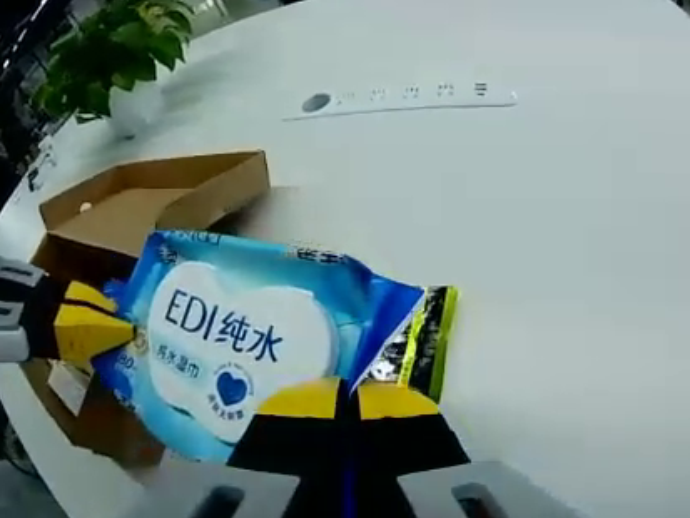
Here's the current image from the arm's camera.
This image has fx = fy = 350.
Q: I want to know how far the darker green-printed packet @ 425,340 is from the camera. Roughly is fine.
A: 22 cm or so.
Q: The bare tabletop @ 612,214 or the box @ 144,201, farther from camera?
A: Probably the box.
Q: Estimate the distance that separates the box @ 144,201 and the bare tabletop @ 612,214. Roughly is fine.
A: Around 49 cm.
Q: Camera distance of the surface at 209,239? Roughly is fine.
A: Looks like 17 cm.
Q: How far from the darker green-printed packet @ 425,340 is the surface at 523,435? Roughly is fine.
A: 9 cm or so.
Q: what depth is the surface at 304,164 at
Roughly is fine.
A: I'd say 37 cm.
